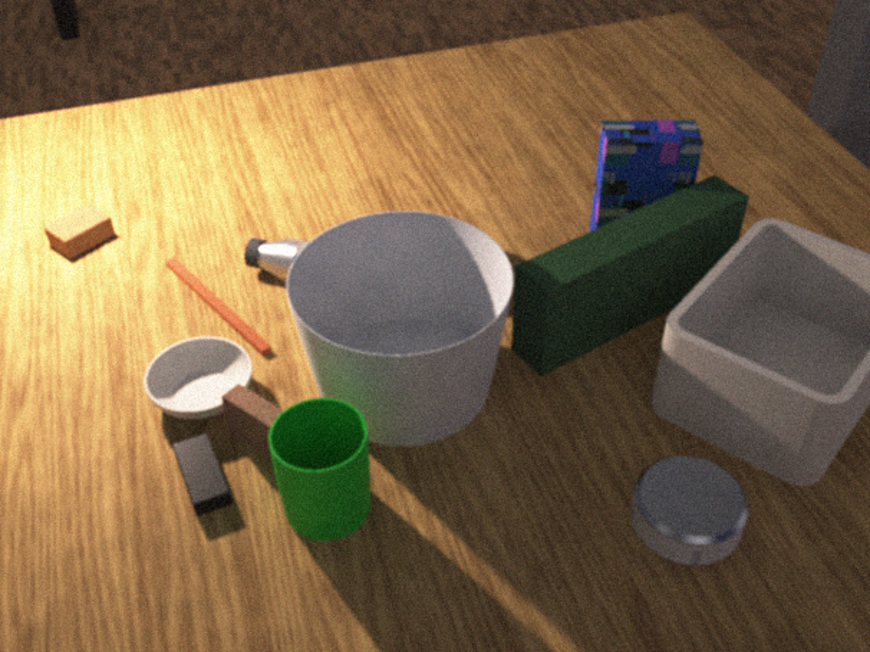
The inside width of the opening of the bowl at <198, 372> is 9.0 centimeters.
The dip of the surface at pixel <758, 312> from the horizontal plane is 0 deg.
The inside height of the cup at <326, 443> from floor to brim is 8.0 centimeters.
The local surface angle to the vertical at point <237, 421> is 0 deg.
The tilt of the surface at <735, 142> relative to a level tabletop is 0 deg.
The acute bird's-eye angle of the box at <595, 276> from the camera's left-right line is 34 deg.
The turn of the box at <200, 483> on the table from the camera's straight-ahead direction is 24 deg.
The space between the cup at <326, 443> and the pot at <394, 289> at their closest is 2.4 centimeters.
